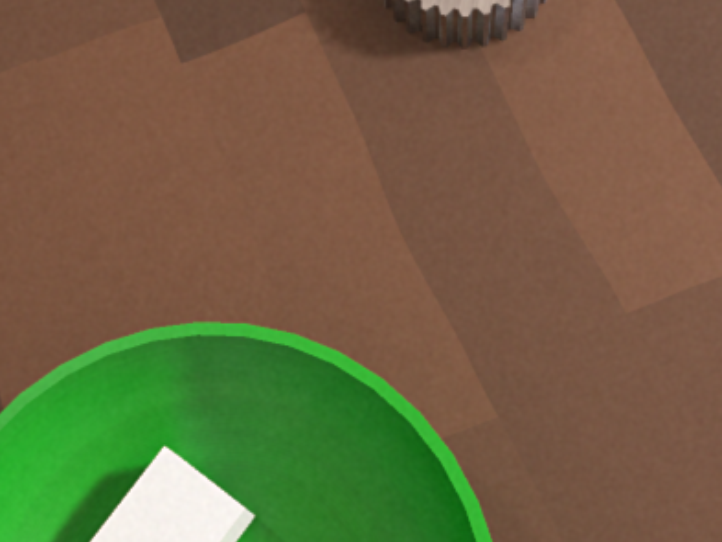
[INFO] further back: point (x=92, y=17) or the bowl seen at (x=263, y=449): point (x=92, y=17)
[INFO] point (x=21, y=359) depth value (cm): 27
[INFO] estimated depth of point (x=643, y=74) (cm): 28
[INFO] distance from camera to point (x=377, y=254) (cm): 27
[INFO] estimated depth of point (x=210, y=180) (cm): 28
